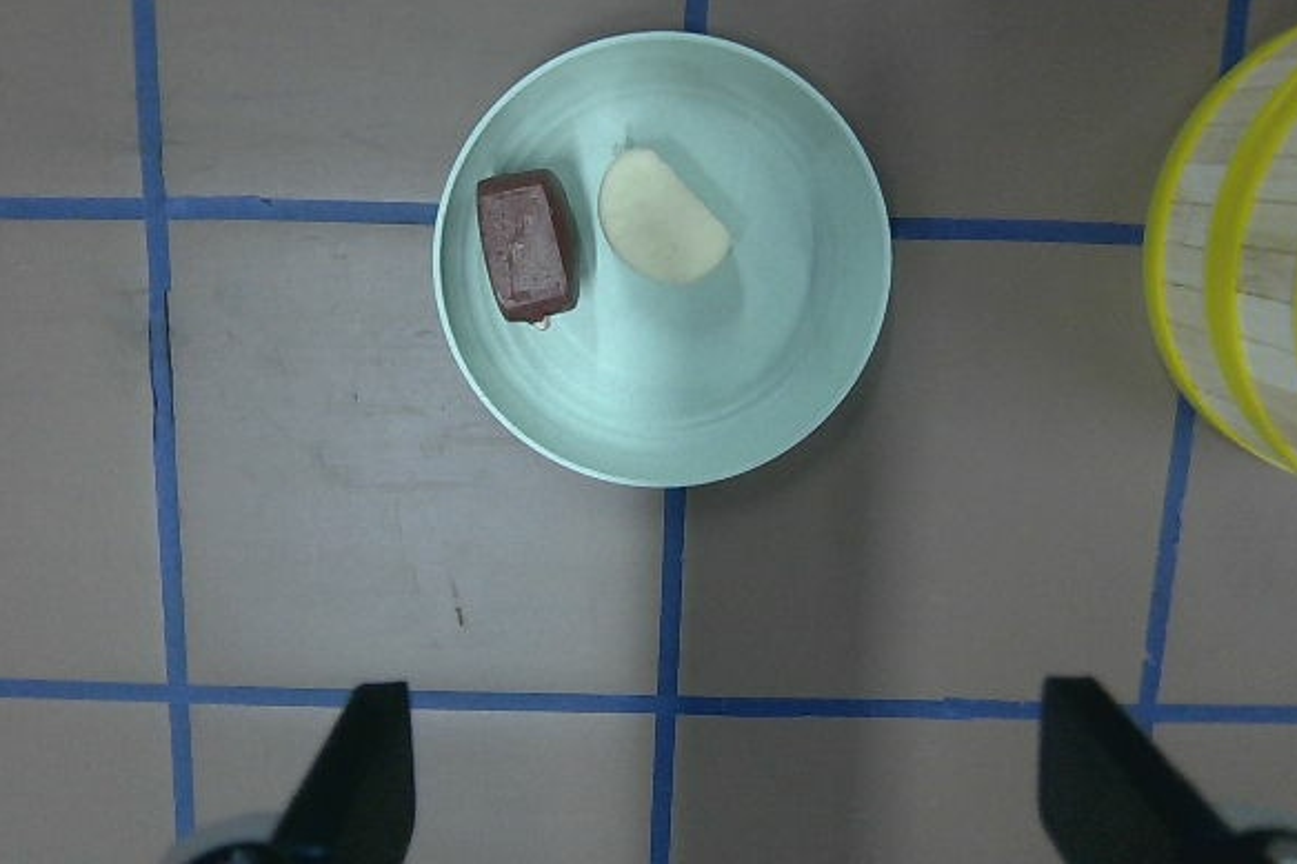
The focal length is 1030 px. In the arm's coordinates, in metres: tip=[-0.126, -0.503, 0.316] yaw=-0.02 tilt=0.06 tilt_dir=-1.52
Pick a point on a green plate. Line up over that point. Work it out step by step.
Green plate: pixel (660, 385)
Going straight down, the gripper lands at: (662, 341)
Error right in the image ~ -0.001 m
Error up in the image ~ -0.021 m
Image right, in the arm's axes = (cos(yaw), sin(yaw)) = (cos(-0.02), sin(-0.02)) = (1.000, -0.020)
Image up, in the arm's axes = (-sin(yaw), cos(yaw)) = (0.020, 1.000)
Move = error right * image right + error up * image up = -0.001 * (1.000, -0.020) + (-0.021) * (0.020, 1.000) = (-0.001, -0.021) m
Target = tip + move = (-0.126, -0.503) + (-0.001, -0.021) = (-0.127, -0.524) m
Distance to move = sqrt((-0.001)**2 + (-0.021)**2) = 0.021 m
Already lined up (within 0.02 m)? 0.021 >= 0.02, so no
